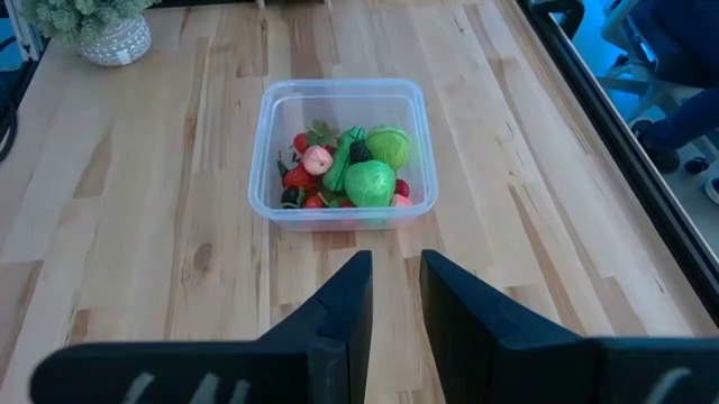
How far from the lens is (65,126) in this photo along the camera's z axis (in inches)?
17.66

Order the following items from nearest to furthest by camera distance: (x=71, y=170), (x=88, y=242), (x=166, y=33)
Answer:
1. (x=88, y=242)
2. (x=71, y=170)
3. (x=166, y=33)

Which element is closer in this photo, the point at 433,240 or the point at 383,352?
the point at 383,352

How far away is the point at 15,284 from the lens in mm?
345

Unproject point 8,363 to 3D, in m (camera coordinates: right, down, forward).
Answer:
(-0.308, 0.137, 0.311)

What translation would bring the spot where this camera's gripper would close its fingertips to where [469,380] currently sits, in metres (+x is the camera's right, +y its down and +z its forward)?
(0.009, 0.015, -0.041)

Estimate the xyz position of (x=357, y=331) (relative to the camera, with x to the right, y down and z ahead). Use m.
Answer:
(-0.002, 0.024, 0.068)

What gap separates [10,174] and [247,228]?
0.951ft

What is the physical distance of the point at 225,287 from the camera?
13.64 inches

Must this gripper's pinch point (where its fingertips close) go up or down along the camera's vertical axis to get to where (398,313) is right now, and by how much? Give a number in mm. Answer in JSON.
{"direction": "down", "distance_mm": 83}

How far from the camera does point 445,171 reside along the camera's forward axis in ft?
1.380

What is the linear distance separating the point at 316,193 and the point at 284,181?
0.121 feet

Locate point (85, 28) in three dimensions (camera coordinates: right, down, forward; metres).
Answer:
(-0.336, -0.210, 0.430)

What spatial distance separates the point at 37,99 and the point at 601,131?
725 mm

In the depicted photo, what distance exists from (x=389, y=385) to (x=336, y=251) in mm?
131

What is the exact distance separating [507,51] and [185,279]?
518 millimetres

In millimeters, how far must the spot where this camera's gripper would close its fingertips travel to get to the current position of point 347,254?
260

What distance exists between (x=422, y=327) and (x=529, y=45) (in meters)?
0.451

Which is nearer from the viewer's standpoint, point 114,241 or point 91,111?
point 114,241

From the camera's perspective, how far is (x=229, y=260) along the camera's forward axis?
361 mm

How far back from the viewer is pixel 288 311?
0.336 metres

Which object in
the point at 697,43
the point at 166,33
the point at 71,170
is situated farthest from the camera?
the point at 697,43

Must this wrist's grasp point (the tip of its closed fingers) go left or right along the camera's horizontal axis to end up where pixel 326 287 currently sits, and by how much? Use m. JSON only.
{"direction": "left", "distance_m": 0.019}

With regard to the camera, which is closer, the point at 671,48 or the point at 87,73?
the point at 87,73

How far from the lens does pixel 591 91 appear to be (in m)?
0.469

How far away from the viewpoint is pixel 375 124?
443 mm

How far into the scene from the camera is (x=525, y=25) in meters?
0.565
